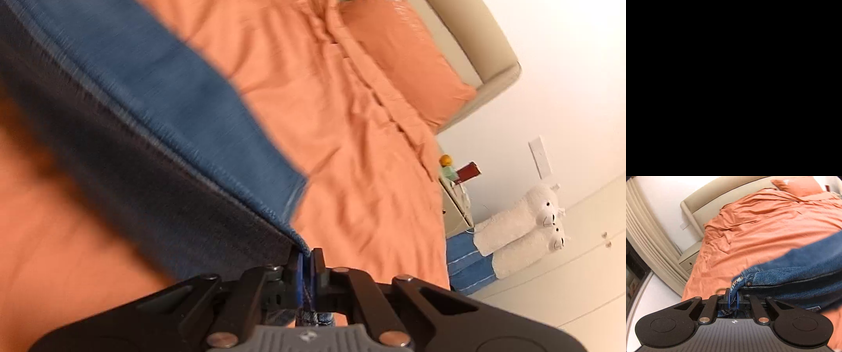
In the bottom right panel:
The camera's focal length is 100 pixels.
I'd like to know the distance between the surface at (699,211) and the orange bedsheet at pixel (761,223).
85.1 centimetres
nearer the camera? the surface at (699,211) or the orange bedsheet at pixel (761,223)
the orange bedsheet at pixel (761,223)
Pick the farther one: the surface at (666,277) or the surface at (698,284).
the surface at (666,277)
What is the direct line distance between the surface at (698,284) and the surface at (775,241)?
43.3 centimetres
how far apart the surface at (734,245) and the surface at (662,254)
96.7 centimetres
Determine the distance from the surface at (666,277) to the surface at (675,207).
97.3 centimetres
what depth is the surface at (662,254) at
99.3 centimetres
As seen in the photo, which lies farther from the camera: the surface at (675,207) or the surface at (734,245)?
the surface at (675,207)
